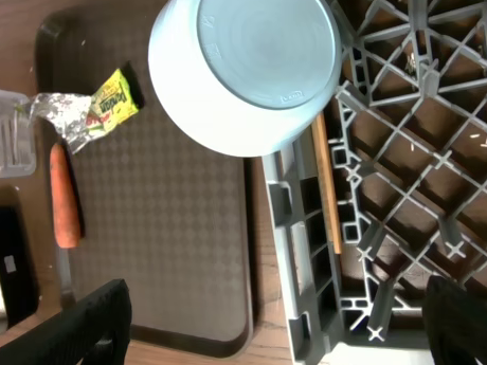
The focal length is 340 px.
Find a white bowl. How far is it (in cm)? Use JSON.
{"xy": [246, 47], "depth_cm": 18.0}
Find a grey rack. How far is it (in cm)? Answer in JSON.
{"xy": [336, 313], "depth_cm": 30.5}
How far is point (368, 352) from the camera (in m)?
0.297
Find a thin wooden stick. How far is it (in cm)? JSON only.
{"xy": [328, 199], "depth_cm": 29.2}
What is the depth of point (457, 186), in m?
0.280
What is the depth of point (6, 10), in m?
0.483
